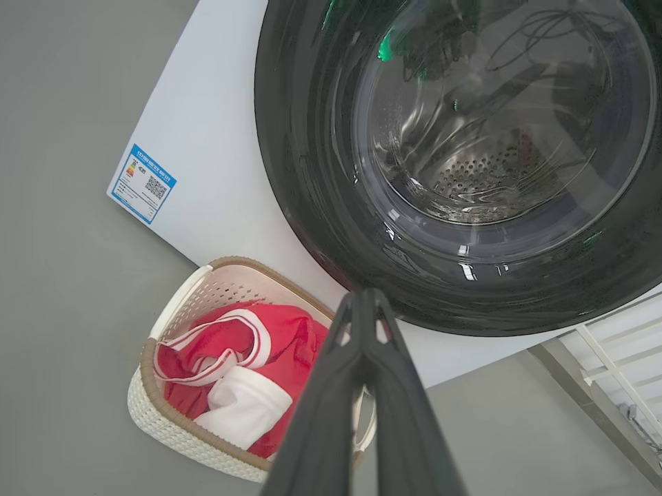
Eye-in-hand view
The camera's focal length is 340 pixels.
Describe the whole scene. A white front-loading washing machine stands on a grey floor, seen at a tilt, with a woven-look basket of red and white fabric beside it. A dark gripper reaches in from the bottom edge, and part of a white rack shows at the right.
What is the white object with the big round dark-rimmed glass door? It is a front-loading washing machine.
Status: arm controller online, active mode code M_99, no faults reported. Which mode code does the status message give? The active mode code is M_99.
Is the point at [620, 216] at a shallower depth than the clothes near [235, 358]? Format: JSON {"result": true}
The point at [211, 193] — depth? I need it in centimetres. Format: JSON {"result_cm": 43.3}
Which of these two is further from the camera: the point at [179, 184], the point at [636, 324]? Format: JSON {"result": "point at [636, 324]"}
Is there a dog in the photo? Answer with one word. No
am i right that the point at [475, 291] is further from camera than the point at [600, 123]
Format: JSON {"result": true}
